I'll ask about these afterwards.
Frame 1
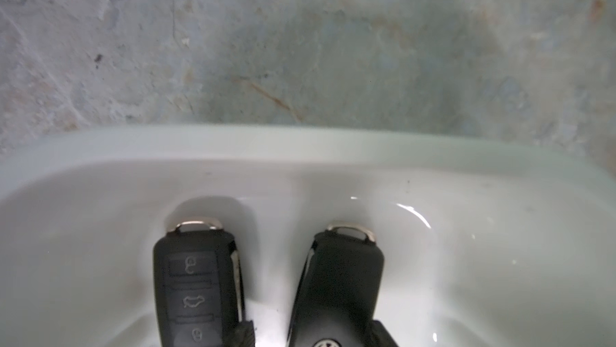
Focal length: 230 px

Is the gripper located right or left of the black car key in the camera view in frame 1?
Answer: right
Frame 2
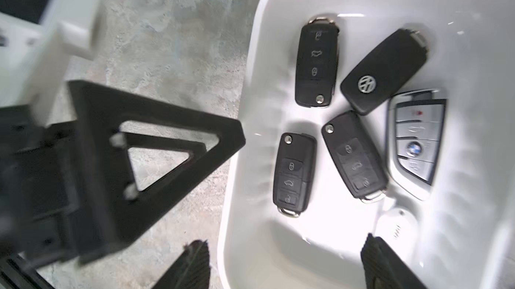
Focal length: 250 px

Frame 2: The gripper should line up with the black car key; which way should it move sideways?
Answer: right
